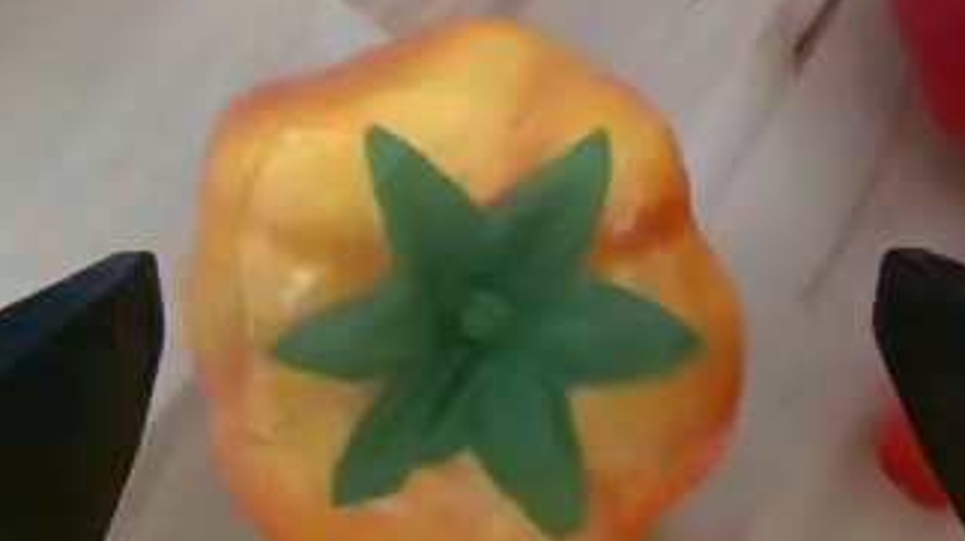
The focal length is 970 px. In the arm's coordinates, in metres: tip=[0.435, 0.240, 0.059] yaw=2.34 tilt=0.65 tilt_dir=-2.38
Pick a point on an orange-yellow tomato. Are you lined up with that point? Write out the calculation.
Orange-yellow tomato: at (464, 318)
Spot straight below the gripper: (517, 307)
Error right in the picture: about -0.006 m
Error up in the picture: about -0.001 m
Picture right, in the arm's axes = (cos(yaw), sin(yaw)) = (cos(2.34), sin(2.34)) = (-0.696, 0.718)
Picture up, in the arm's axes = (-sin(yaw), cos(yaw)) = (-0.718, -0.696)
Move = error right * picture right + error up * picture up = -0.006 * (-0.696, 0.718) + (-0.001) * (-0.718, -0.696) = (0.005, -0.004) m
Target = tip + move = (0.435, 0.240) + (0.005, -0.004) = (0.440, 0.236) m
Length of the move = sqrt(0.005^2 + (-0.004)^2) = 0.006 m
Lined up (within 0.02 m)? 0.006 < 0.02, so yes
